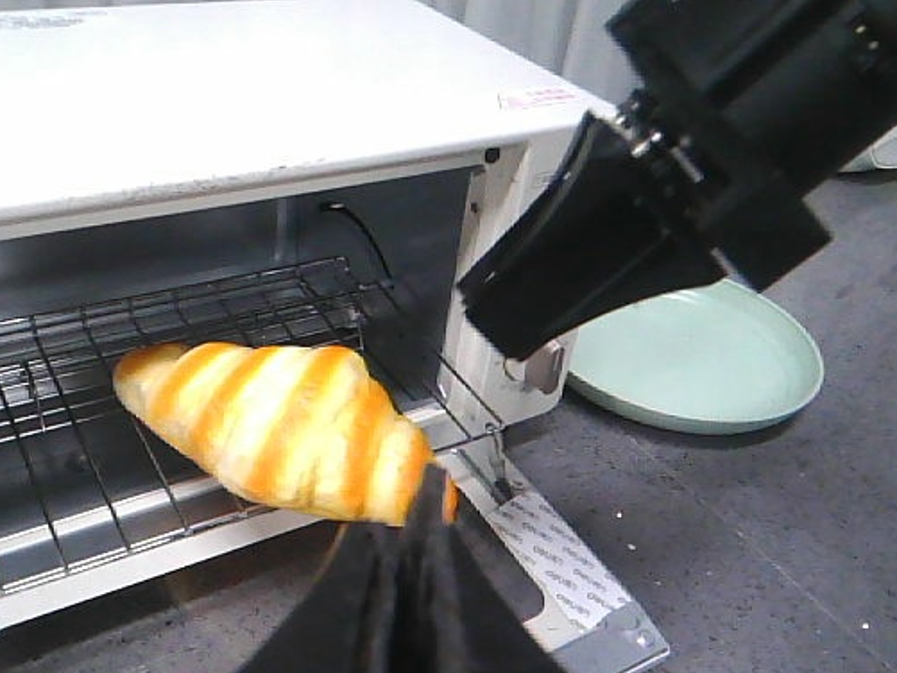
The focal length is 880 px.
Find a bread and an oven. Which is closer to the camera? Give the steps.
Bread: at (294, 428), depth: about 34.6 cm
Oven: at (76, 187), depth: about 29.3 cm
Depths: 29.3 < 34.6
Answer: oven
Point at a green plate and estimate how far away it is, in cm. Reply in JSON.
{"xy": [704, 360], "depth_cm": 60.9}
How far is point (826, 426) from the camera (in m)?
0.57
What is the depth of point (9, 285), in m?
0.49
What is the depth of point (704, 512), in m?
0.49
